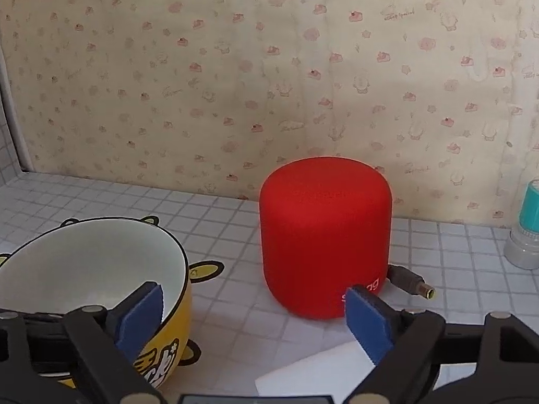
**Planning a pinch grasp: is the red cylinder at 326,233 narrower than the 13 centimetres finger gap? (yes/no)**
yes

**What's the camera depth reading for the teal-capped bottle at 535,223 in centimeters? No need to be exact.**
23 centimetres

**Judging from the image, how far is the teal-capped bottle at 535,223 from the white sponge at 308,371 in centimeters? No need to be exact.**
20 centimetres

